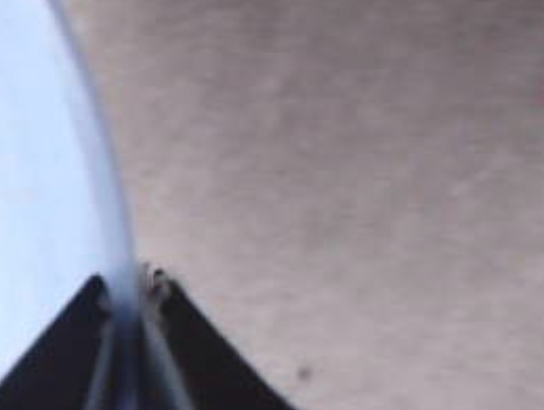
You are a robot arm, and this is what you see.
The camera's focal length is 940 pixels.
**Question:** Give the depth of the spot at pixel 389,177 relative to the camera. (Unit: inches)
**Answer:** 14.0 inches

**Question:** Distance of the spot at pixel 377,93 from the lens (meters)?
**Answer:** 0.354 meters

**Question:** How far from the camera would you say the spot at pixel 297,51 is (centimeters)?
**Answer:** 35.9 centimeters

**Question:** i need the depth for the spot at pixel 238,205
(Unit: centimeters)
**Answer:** 36.5 centimeters

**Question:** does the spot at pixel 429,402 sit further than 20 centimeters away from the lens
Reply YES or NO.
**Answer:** YES

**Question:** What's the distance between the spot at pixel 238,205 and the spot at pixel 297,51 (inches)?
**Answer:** 2.5 inches

